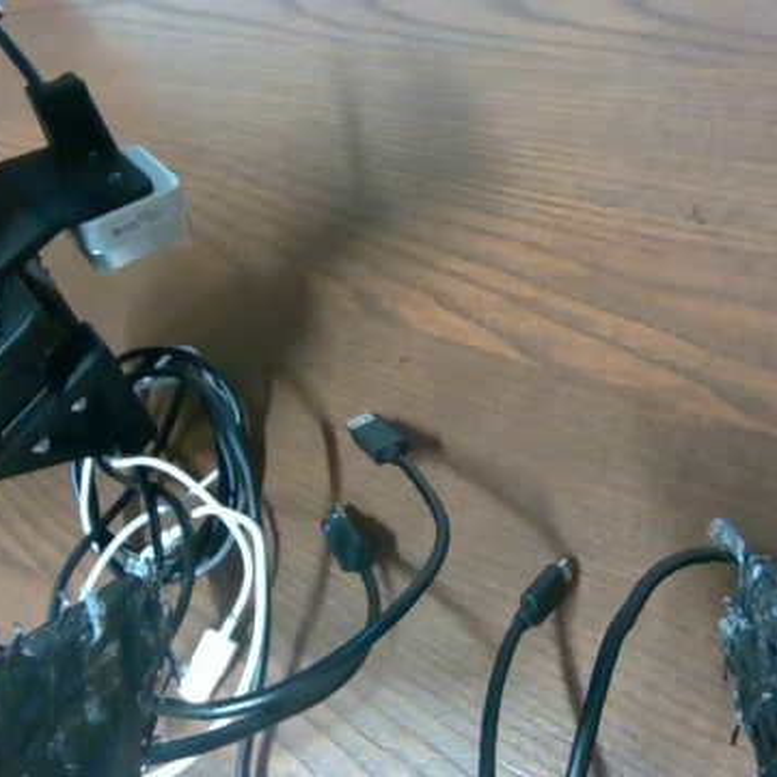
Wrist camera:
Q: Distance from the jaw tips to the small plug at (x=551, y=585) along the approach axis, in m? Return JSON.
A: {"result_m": 0.122}
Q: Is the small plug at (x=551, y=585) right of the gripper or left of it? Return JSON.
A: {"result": "right"}
